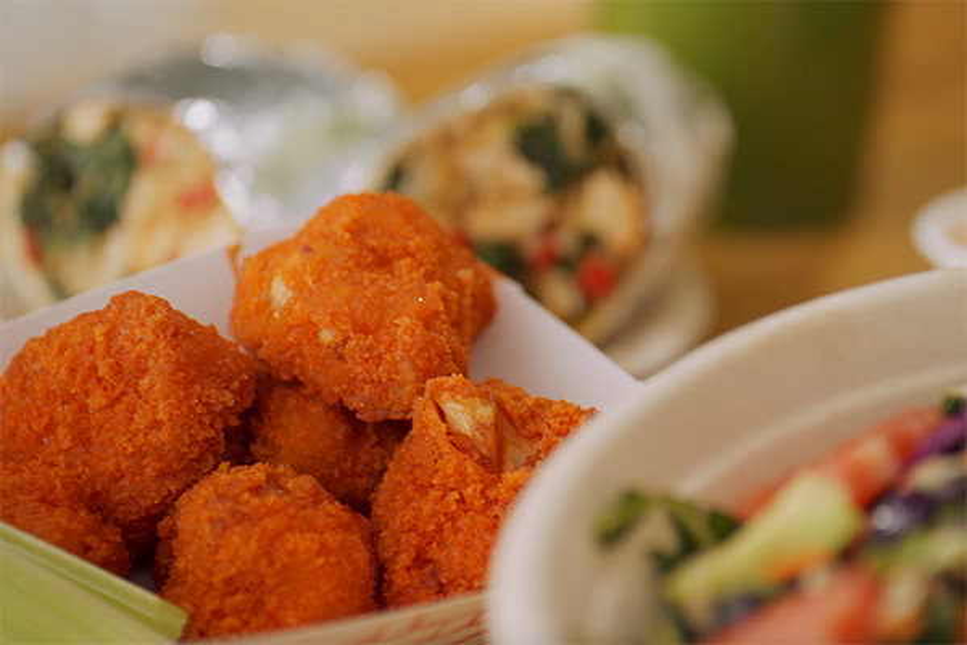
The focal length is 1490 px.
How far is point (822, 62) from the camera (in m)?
0.414
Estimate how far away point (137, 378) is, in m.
0.224
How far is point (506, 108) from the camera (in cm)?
37.6
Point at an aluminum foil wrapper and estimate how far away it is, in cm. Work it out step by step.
Location: (571, 170)
Endpoints: (381, 157), (719, 183)
Size in pixels = √((719 − 381)² + (183 − 157)²) = 339 px
Real size ≈ 8.6 cm
Distance = focal length × real size ÷ size in pixels = 1490 × 8.6 ÷ 339 = 37.8 cm
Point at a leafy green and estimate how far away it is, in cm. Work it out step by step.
Location: (78, 186)
Endpoints: (36, 233), (123, 133)
Size in pixels = √((123 − 36)² + (233 − 133)²) = 133 px
Real size ≈ 3.4 cm
Distance = focal length × real size ÷ size in pixels = 1490 × 3.4 ÷ 133 = 38.1 cm
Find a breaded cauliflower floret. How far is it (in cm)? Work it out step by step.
Location: (363, 303)
Endpoints: (231, 313), (492, 297)
Size in pixels = √((492 − 231)² + (313 − 297)²) = 261 px
Real size ≈ 4.1 cm
Distance = focal length × real size ÷ size in pixels = 1490 × 4.1 ÷ 261 = 23.4 cm
